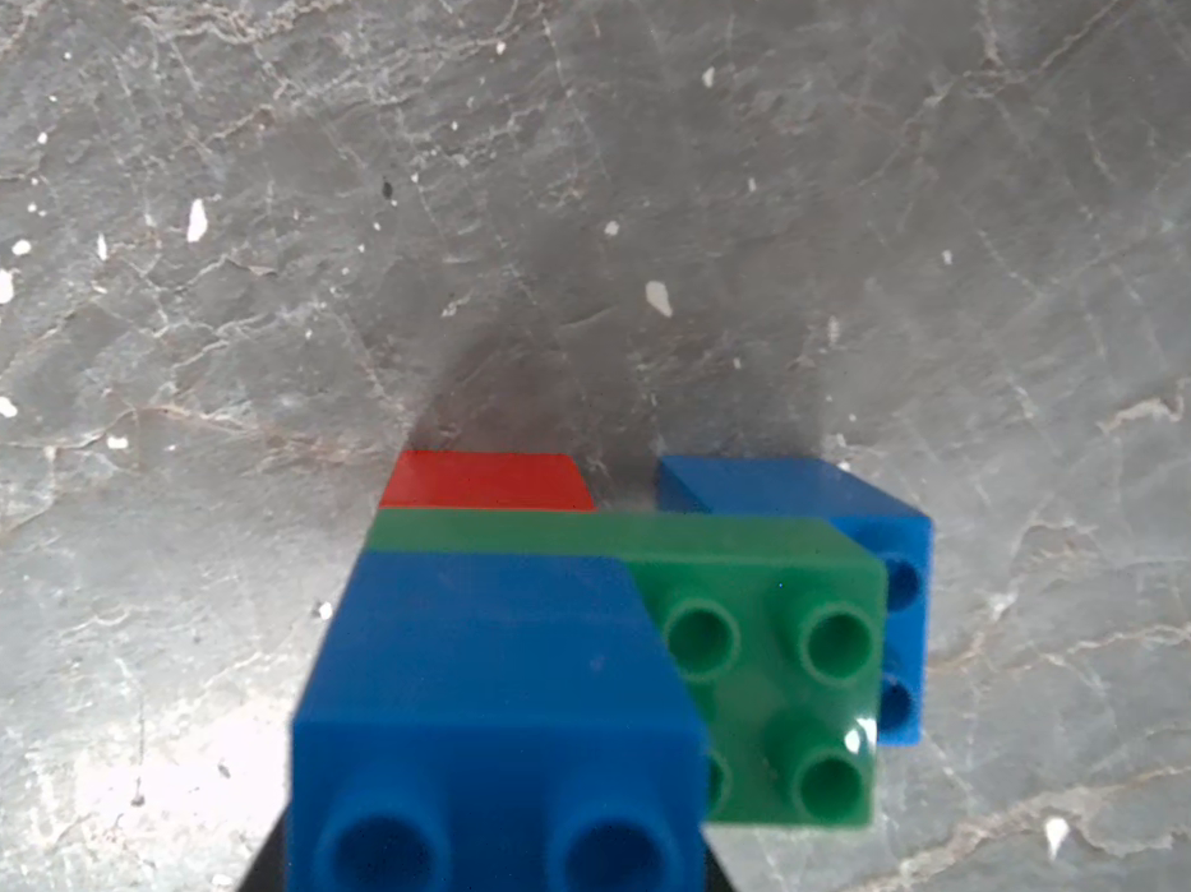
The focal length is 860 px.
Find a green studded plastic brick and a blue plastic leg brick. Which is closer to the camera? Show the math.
Green studded plastic brick: pixel (765, 601), depth ≈ 10.5 cm
Blue plastic leg brick: pixel (502, 749), depth ≈ 6.3 cm
Depths: 6.3 < 10.5
Closer: blue plastic leg brick
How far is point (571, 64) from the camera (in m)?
0.156
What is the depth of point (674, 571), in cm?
10.4
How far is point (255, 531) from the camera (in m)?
0.160
